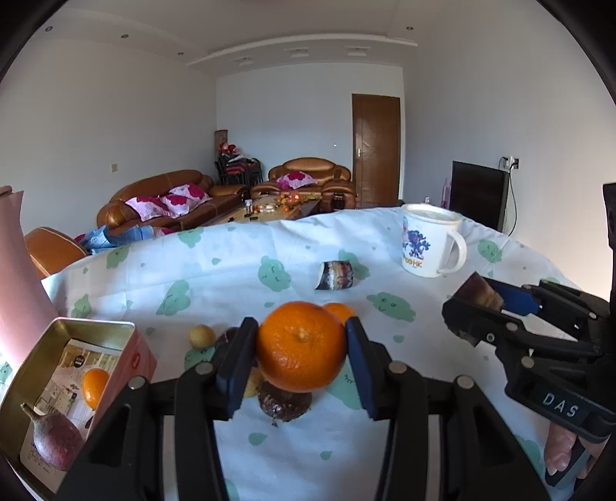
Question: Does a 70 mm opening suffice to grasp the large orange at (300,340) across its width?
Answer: yes

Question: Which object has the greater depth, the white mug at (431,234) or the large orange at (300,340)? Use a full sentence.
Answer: Depth comparison of the white mug at (431,234) and the large orange at (300,340): the farther is the white mug.

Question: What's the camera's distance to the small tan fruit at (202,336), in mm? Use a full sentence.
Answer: From the viewpoint of this photo, the small tan fruit at (202,336) is 208 mm away.

